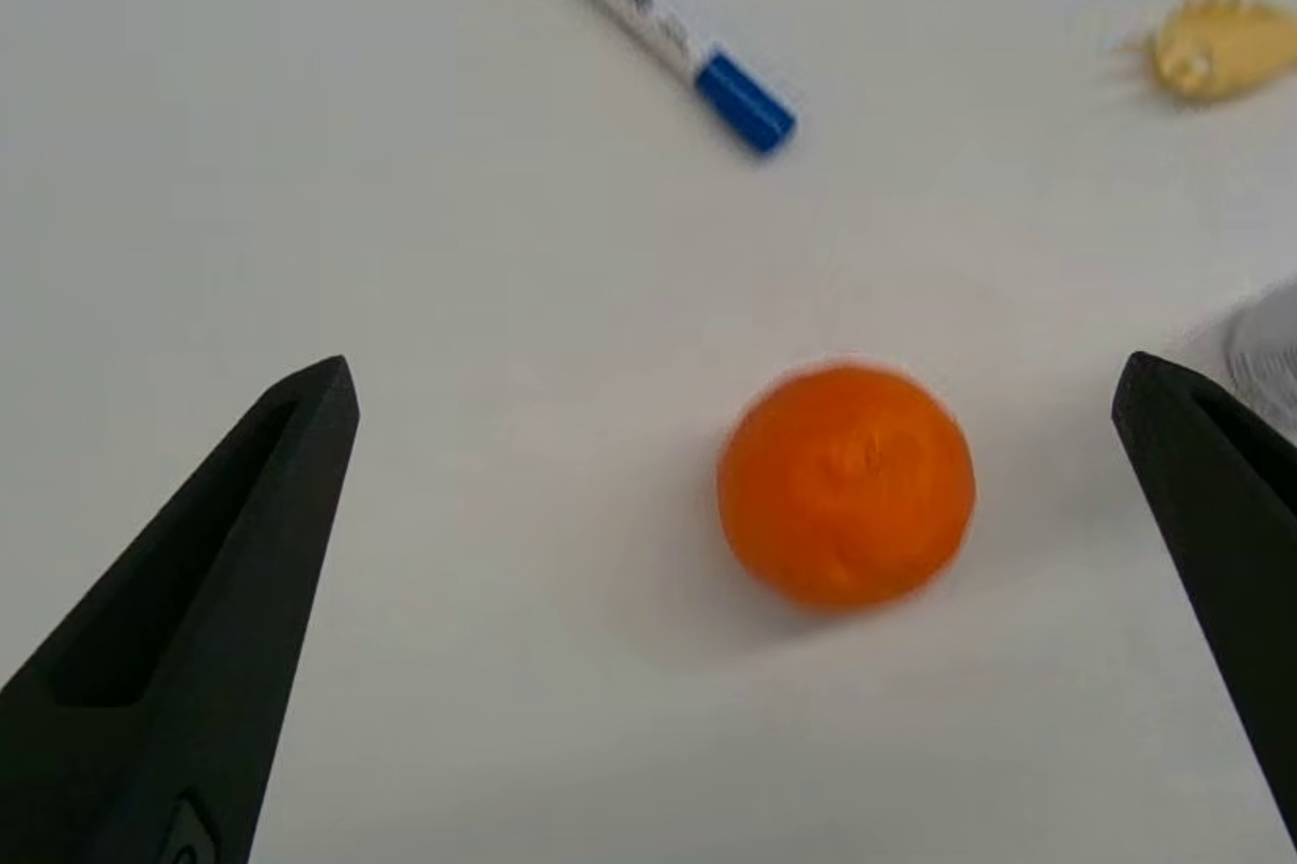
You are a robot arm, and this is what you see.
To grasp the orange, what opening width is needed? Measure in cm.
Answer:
7.1
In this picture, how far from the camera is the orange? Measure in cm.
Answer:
27.6
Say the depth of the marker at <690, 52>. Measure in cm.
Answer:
35.7
